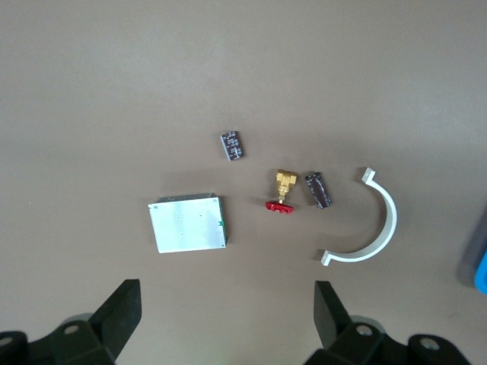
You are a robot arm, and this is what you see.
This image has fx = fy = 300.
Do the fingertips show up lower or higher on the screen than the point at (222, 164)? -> The fingertips are lower in the picture.
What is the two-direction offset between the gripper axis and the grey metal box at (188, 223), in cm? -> The sideways and vertical offset from the gripper's axis to the grey metal box at (188, 223) is 9.5 centimetres left and 4.0 centimetres down.
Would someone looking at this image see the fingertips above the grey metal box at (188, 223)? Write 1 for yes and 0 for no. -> 0.
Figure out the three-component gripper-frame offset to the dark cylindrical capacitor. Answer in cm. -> You'd move 12.9 centimetres right, 4.3 centimetres up and 36.0 centimetres forward.
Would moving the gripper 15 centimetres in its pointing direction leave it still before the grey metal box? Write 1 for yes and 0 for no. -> 1
